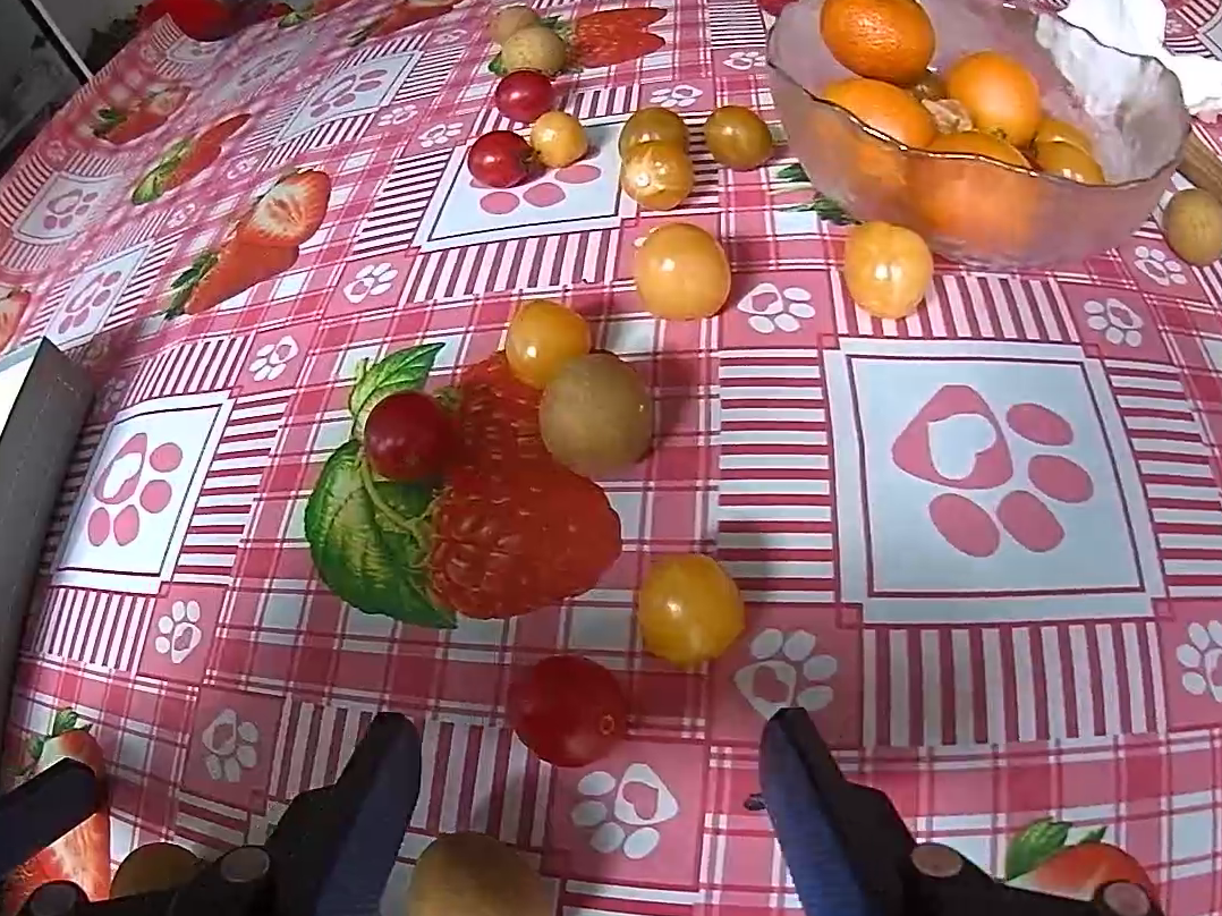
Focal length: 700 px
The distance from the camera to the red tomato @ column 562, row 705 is 120 millimetres.
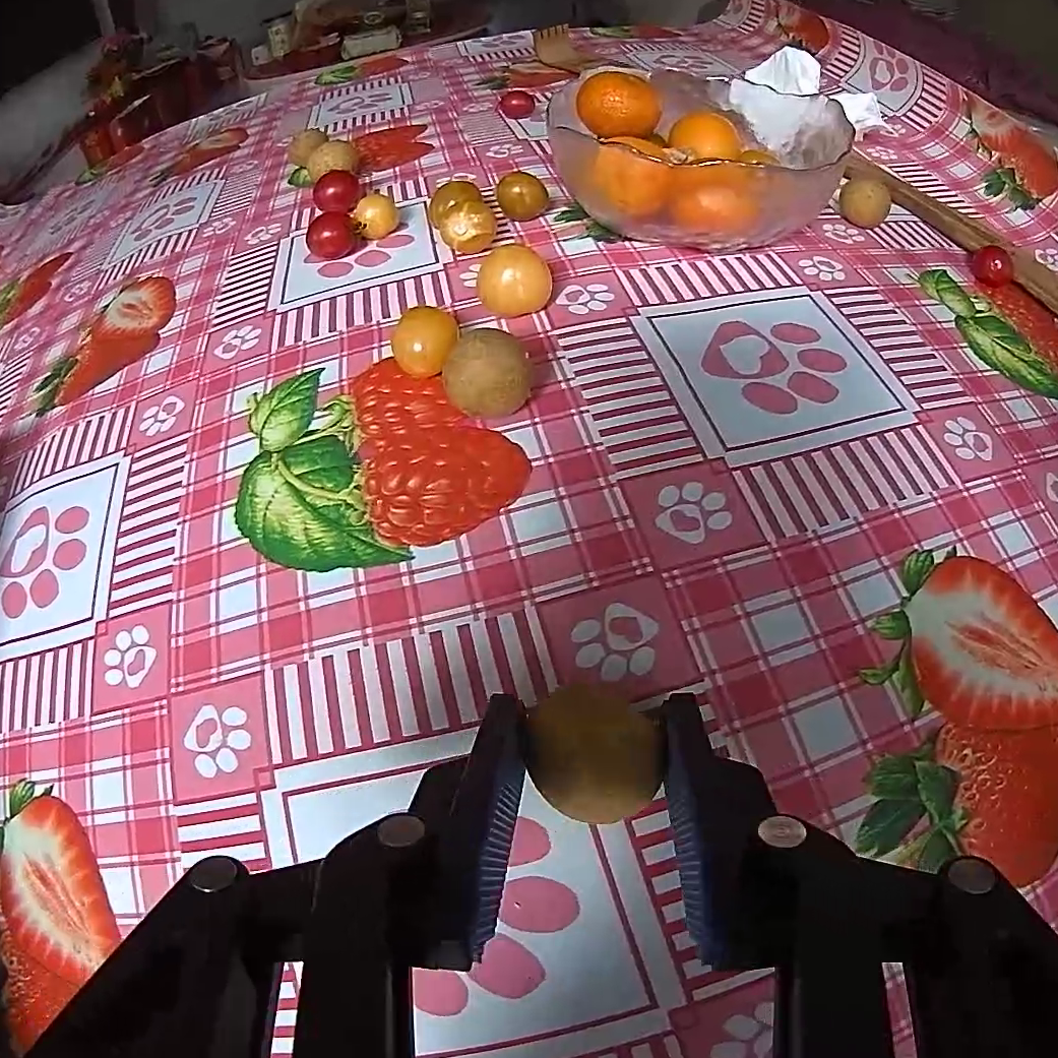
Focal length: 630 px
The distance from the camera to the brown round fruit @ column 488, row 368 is 157 millimetres.
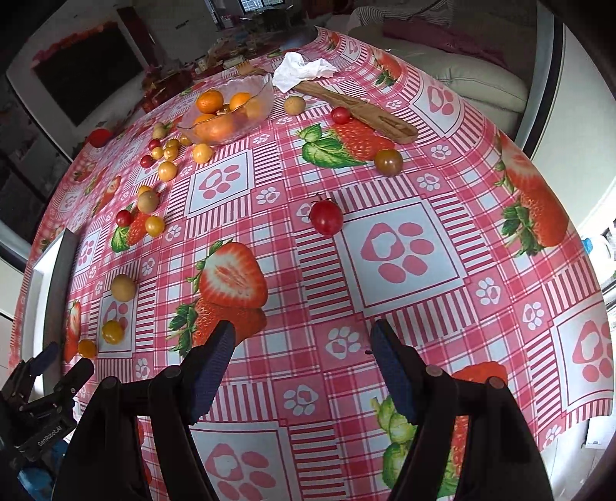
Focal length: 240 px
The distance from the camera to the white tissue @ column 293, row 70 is 260 millimetres.
